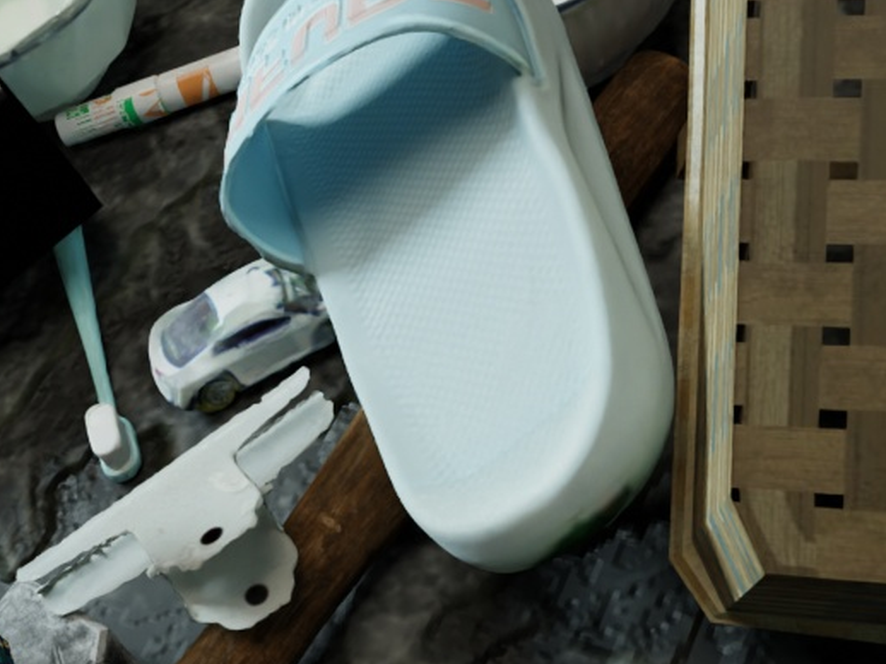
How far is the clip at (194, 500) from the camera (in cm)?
42.5
